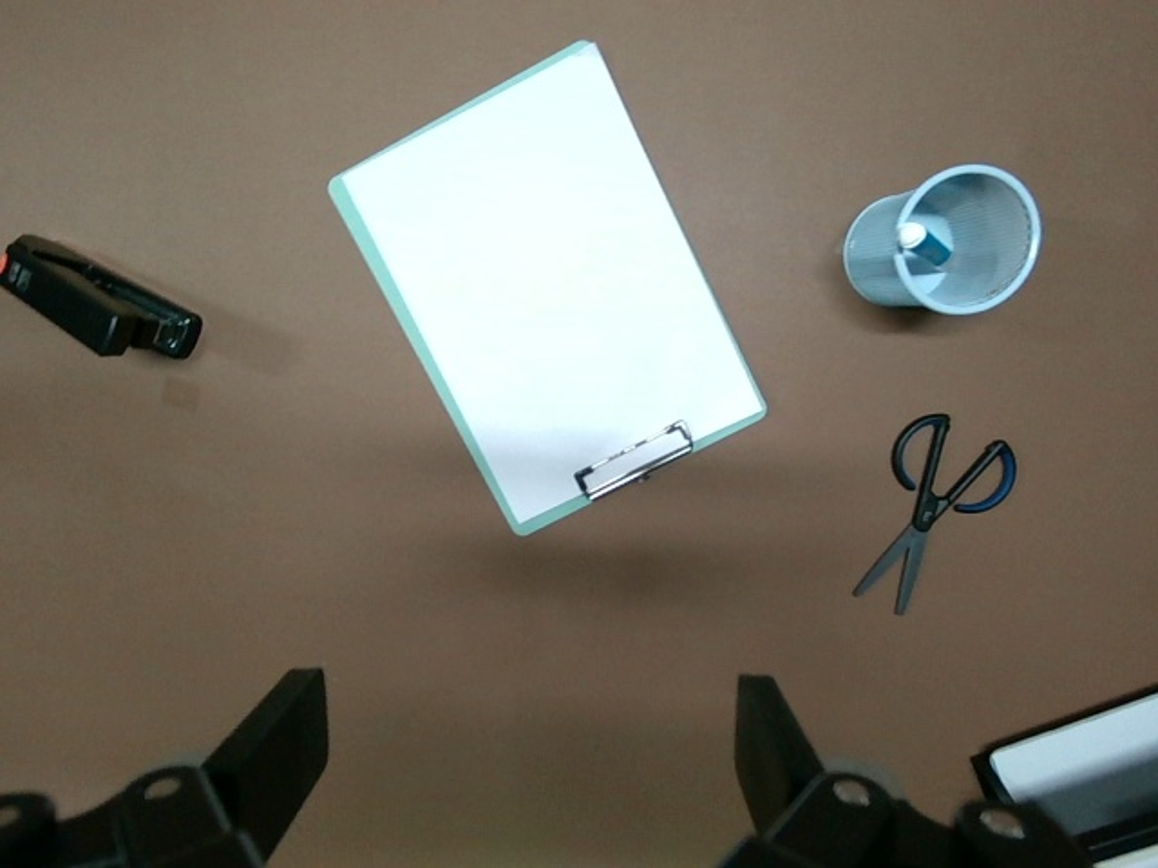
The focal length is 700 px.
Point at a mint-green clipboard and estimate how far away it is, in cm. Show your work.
Position in the image: (516, 230)
Edge pixels: (458, 109), (641, 476)
Apparent size = √((641 − 458)² + (476 − 109)²) = 410 px
True size ≈ 30.6 cm
Depth = focal length × true size / apparent size = 700 × 30.6 / 410 = 52.2 cm
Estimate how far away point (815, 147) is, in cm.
51.1
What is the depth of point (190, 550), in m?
0.569
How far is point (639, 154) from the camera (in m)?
0.514
